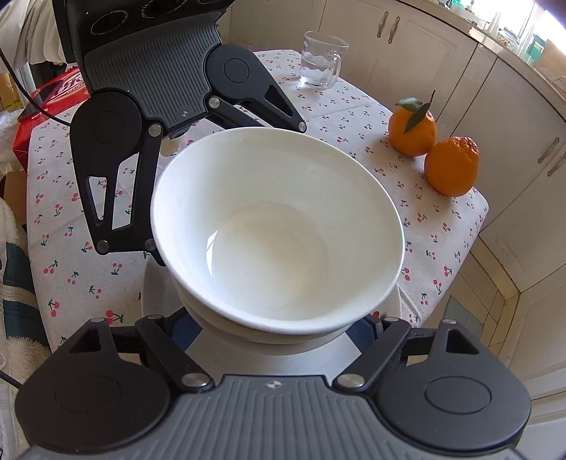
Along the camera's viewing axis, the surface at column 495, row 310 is 33 inches out.
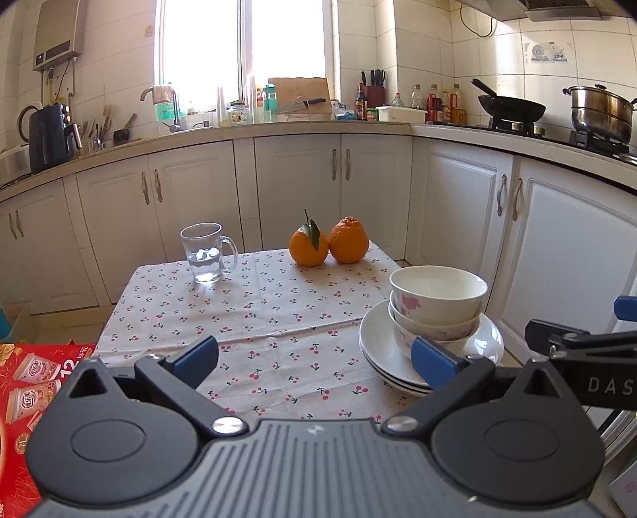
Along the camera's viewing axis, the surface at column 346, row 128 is 46 inches out.
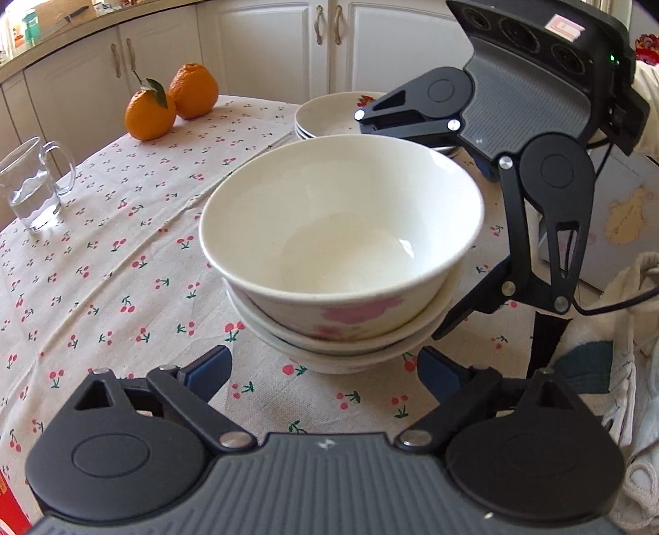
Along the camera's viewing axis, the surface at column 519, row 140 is 5 inches out.
